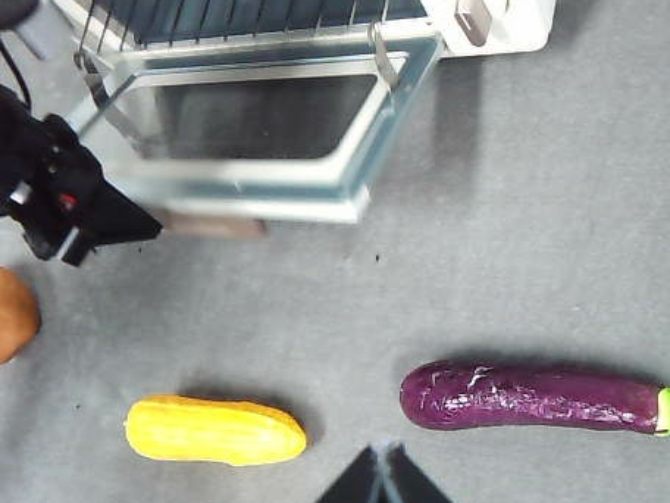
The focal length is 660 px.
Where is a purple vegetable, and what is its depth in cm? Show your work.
Location: (445, 394)
Endpoints: (557, 424), (558, 370)
Size in the image = √((558 - 557)² + (424 - 370)²) = 54 px
Real size ≈ 3.0 cm
Depth = focal length · real size / size in the image = 660 · 3.0 / 54 = 36.7 cm
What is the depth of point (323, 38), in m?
0.45
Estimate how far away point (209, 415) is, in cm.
43.7
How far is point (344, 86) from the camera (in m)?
0.50
